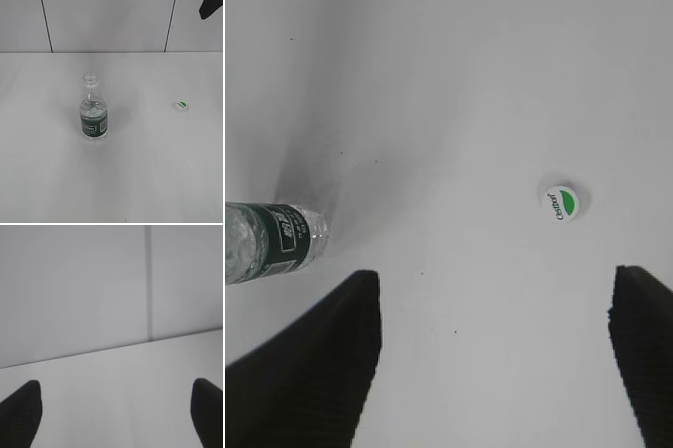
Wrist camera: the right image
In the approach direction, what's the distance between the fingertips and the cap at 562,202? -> Roughly 245 mm.
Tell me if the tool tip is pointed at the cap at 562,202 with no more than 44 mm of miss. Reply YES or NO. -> NO
